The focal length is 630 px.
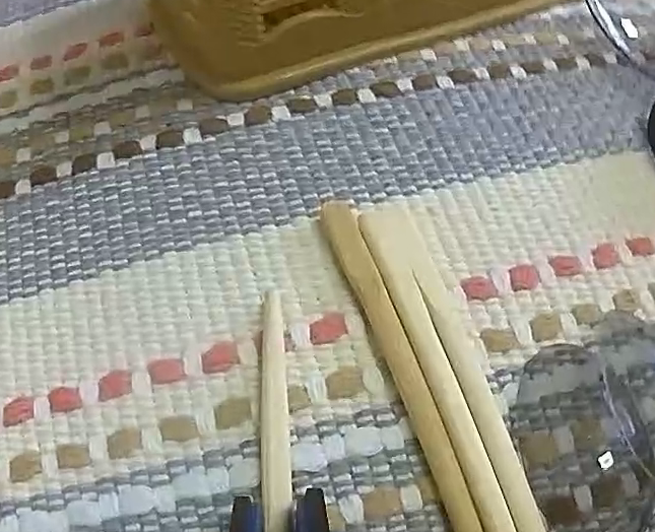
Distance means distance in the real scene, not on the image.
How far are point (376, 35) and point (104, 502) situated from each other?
150 mm

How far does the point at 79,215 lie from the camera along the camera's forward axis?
160mm

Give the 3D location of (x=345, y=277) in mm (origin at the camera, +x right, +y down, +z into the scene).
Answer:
(4, 3, 151)

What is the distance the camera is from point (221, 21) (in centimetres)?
15.7

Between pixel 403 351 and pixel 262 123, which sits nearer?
pixel 403 351

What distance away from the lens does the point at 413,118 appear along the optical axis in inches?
6.94

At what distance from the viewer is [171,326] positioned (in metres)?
0.144

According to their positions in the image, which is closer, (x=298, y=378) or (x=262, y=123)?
(x=298, y=378)

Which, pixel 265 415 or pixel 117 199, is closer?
pixel 265 415

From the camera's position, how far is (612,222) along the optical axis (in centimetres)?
16.1

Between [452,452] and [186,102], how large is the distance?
0.404 ft

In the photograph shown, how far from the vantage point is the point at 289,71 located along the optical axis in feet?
0.584

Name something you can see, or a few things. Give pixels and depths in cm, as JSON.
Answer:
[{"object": "single chopstick", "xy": [278, 399], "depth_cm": 13.3}, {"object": "striped mat", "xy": [34, 258], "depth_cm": 15.3}]

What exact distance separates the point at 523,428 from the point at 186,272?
3.47 inches

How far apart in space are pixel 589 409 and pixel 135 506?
0.106m

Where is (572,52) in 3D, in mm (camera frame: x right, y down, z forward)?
(84, -75, 194)

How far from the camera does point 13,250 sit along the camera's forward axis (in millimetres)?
155

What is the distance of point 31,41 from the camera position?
0.198 m
